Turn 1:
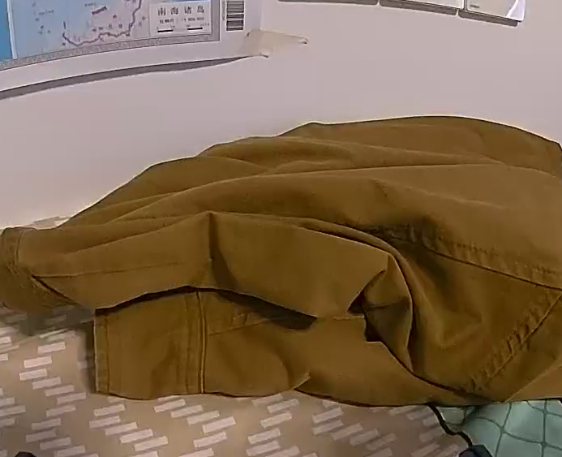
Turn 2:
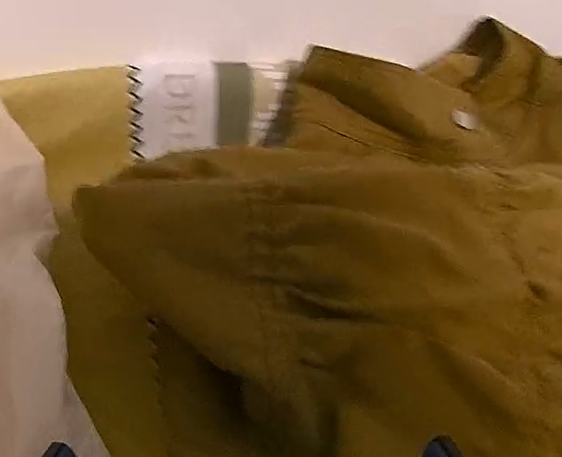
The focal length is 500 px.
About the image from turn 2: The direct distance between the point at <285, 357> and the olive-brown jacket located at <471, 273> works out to 0.085m.
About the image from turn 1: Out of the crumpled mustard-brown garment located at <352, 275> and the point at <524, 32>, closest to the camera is the crumpled mustard-brown garment located at <352, 275>.
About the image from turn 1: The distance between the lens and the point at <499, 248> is 0.229m.
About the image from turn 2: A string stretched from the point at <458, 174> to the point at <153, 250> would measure 0.140m.
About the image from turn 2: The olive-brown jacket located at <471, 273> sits 0.195m from the camera.
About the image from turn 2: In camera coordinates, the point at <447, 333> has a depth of 0.180m.
